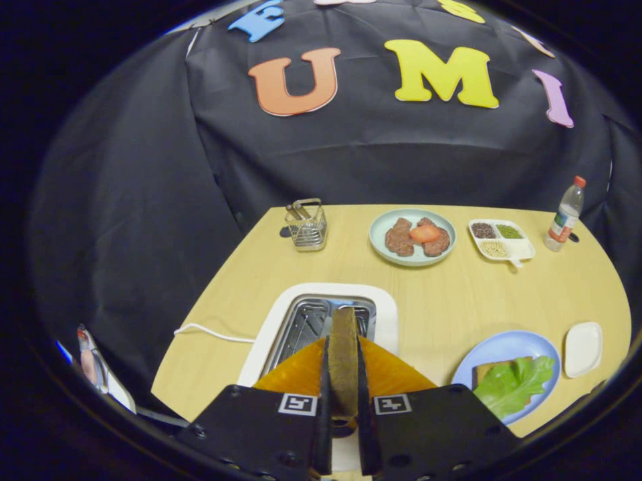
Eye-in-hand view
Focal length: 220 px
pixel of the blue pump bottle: blue pump bottle not visible
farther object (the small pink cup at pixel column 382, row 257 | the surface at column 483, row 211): not found
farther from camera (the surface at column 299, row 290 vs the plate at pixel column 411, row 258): the plate at pixel column 411, row 258
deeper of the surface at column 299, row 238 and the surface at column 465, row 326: the surface at column 299, row 238
